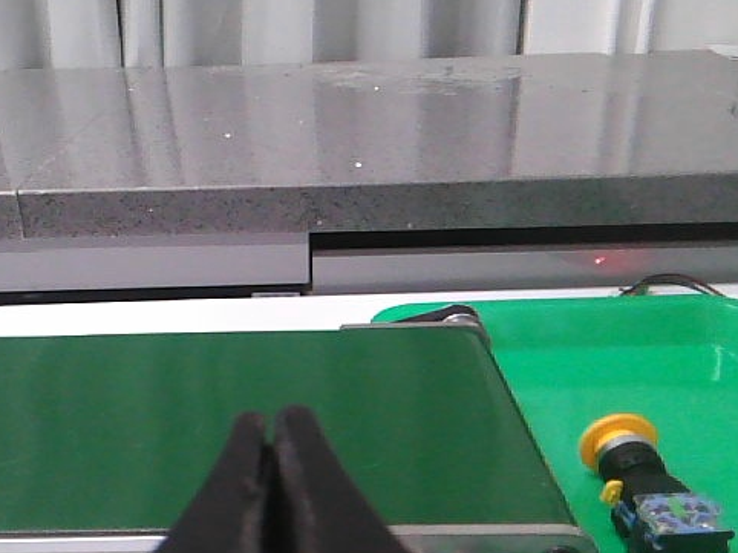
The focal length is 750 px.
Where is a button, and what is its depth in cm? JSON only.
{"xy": [646, 487], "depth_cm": 34.6}
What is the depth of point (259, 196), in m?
0.579
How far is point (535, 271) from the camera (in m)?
0.611
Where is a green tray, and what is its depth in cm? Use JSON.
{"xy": [689, 357], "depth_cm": 50.3}
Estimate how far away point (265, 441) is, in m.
0.100
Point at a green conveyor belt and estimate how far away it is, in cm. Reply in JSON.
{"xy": [140, 420], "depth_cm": 33.8}
